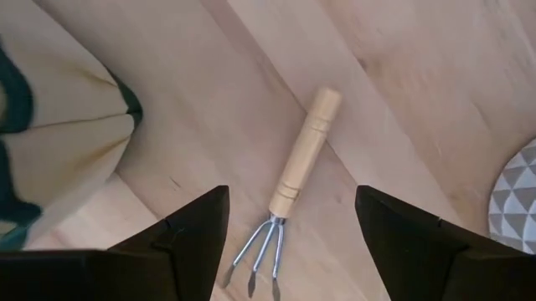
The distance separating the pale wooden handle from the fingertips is 0.07 m.
